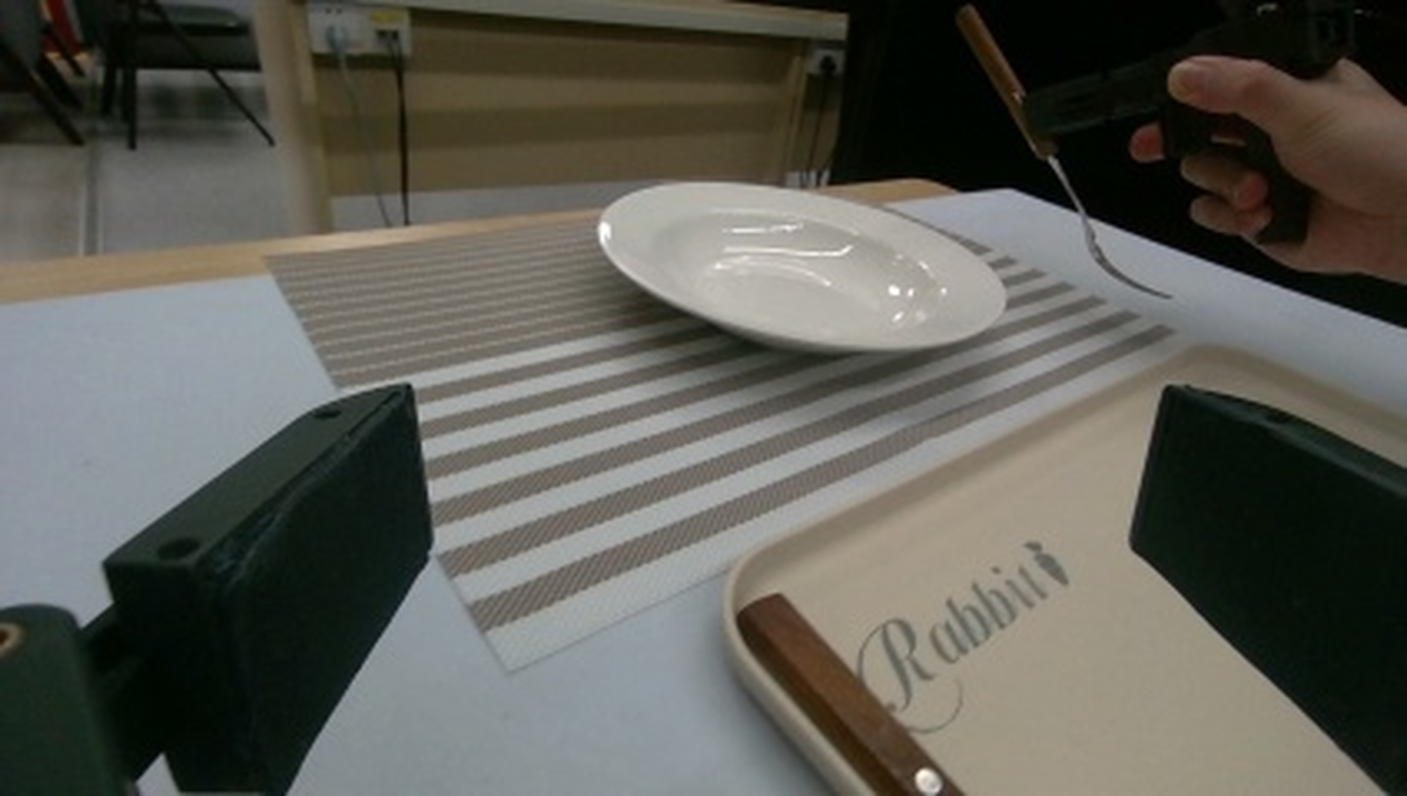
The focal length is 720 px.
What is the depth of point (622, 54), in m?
1.627
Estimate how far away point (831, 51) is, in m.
1.952
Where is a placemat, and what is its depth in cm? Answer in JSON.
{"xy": [642, 442], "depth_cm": 27.9}
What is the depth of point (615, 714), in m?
0.181
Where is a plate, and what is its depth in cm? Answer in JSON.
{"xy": [814, 273], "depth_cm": 43.6}
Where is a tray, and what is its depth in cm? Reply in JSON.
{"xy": [1076, 691], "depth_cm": 20.3}
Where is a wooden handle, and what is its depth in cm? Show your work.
Position in the image: (827, 691)
Edges: (819, 731), (863, 691)
Size in the image = √((863 − 819)² + (731 − 691)²) = 59 px
Actual size ≈ 1.5 cm
Depth = focal length × actual size / size in the image = 720 × 1.5 / 59 = 18.3 cm
